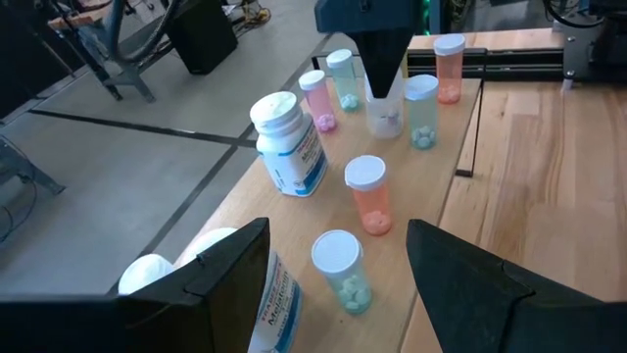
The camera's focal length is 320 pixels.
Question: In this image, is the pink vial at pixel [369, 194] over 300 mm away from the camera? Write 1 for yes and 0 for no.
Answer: 0

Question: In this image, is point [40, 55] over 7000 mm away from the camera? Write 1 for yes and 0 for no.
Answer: 0

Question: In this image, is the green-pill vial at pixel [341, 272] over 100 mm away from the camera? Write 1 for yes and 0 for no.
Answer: 1

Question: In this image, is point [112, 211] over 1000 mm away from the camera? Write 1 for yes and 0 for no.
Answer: 1

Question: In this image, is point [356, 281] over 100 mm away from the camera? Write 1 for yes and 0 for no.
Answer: 1

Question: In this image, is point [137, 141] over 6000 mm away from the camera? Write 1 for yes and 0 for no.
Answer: 0

